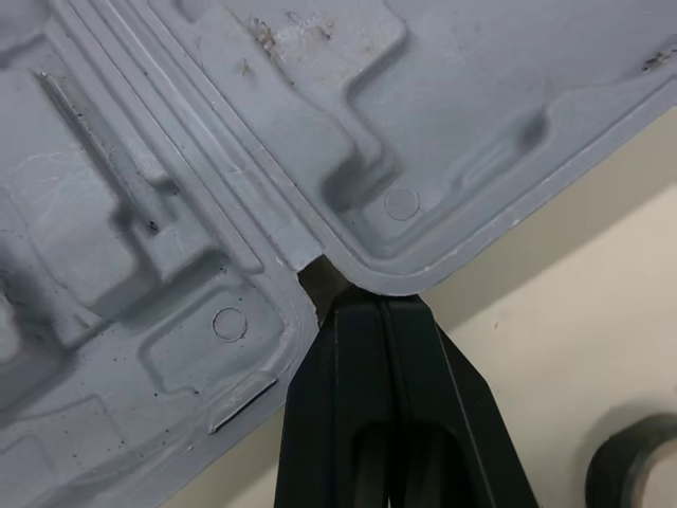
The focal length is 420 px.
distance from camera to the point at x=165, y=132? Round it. about 9cm
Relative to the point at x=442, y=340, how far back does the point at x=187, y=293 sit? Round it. about 3cm
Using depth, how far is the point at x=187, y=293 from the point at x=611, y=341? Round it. about 11cm
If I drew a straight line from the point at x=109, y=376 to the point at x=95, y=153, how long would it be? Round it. about 5cm
